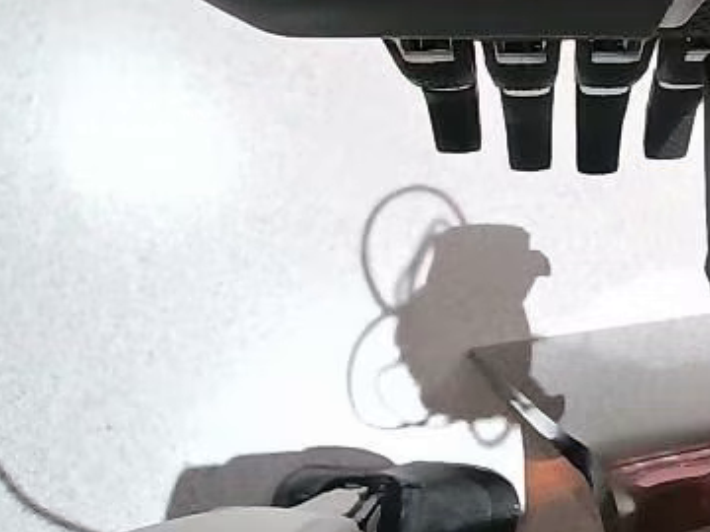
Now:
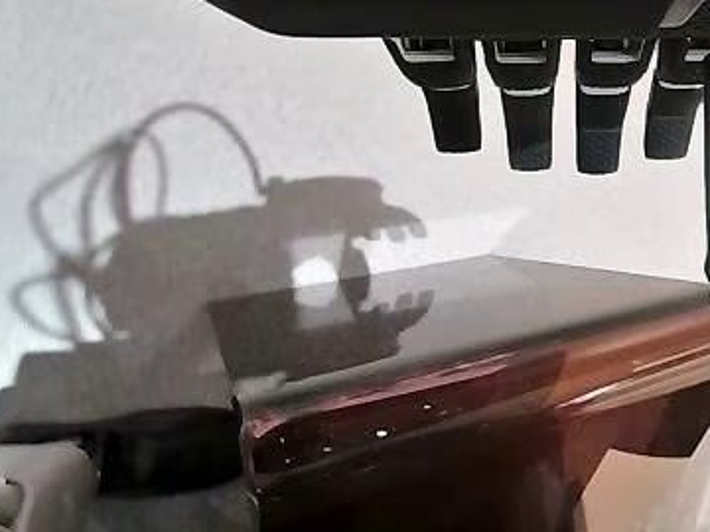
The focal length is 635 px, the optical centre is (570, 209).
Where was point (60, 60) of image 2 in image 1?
[354, 121]
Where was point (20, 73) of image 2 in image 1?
[324, 135]
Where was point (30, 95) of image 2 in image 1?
[331, 154]
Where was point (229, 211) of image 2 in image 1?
[493, 260]
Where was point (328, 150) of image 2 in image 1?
[582, 198]
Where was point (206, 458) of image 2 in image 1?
[474, 518]
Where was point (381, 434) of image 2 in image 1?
out of view
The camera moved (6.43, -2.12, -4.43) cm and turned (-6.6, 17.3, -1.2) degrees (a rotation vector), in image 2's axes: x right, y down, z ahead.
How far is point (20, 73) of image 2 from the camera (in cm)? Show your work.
Same point in image 1: (324, 135)
Lens distortion: small
With the camera's turn undone = (324, 135) rotated by (6.6, -17.3, 1.2) degrees = (58, 28)
Shift in y = 28 - 73 = -45 px
Pixels from centre = 28 - 209 = -181 px
Depth = (focal length × move down - pixels from centre × move ahead) / shift = (635 × (-2.12) - (-181) × (-4.43)) / (-45) = (-1346.2 - 801.83) / (-45) = -2148.03 / (-45) = 47.7 cm
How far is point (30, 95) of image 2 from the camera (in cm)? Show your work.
Same point in image 1: (331, 154)
Lens distortion: small
With the camera's turn undone = (331, 154) rotated by (6.6, -17.3, 1.2) degrees = (69, 53)
Shift in y = 53 - 95 = -42 px
Pixels from centre = 53 - 209 = -156 px
Depth = (focal length × move down - pixels from centre × move ahead) / shift = (635 × (-2.12) - (-156) × (-4.43)) / (-42) = (-1346.2 - 691.08) / (-42) = -2037.28 / (-42) = 48.5 cm
